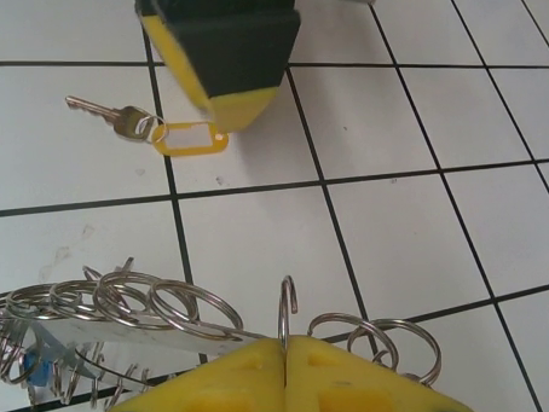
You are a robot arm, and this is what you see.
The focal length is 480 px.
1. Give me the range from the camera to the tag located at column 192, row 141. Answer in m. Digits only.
0.303
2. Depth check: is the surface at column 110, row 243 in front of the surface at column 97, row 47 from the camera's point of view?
Yes.
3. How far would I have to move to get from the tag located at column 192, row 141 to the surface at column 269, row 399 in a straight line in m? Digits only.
0.249
